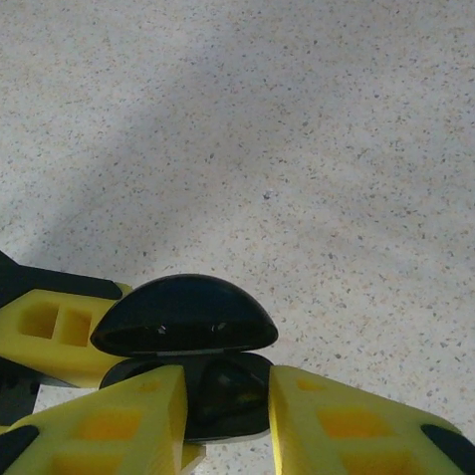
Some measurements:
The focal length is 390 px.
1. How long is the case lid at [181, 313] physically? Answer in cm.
I'd guess 4.0 cm.
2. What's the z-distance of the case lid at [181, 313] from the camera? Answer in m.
Approximately 0.092 m.
